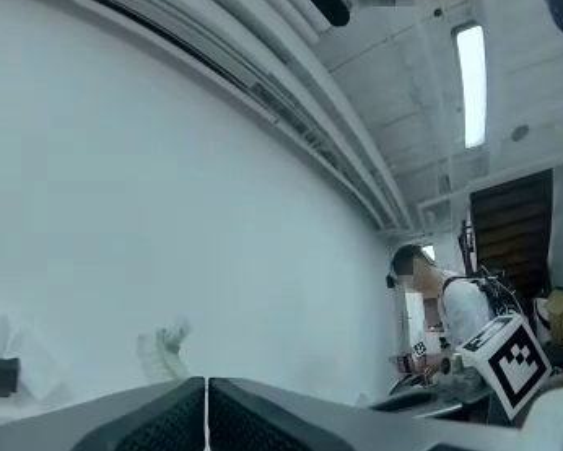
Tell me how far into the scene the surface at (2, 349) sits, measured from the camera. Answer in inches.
around 10.3 in
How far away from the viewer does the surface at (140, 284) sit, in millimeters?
around 672 mm
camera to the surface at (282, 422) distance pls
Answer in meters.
around 0.066 m
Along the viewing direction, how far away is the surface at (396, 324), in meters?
around 3.487 m
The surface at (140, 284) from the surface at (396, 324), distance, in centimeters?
around 375.2 cm
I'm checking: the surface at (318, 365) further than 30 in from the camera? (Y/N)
Y
